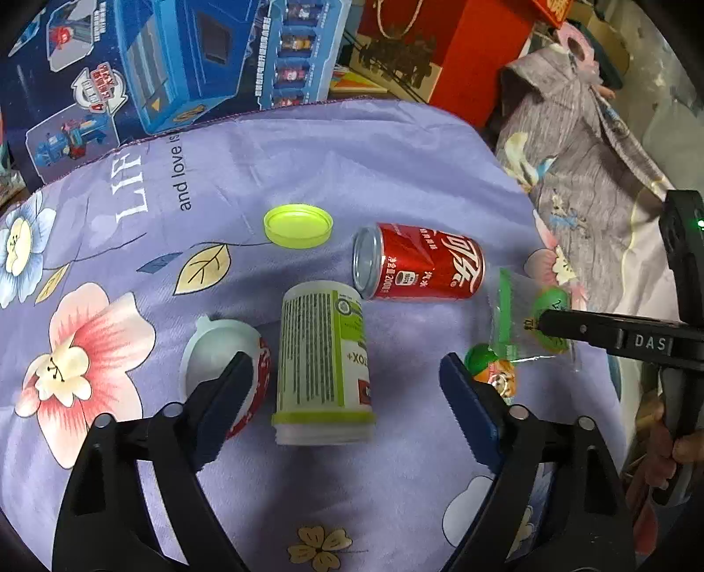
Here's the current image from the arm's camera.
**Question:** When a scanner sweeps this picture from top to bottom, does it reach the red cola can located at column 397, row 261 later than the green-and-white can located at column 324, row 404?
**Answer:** no

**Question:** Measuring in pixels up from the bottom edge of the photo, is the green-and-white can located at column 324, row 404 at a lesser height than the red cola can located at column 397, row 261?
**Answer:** yes

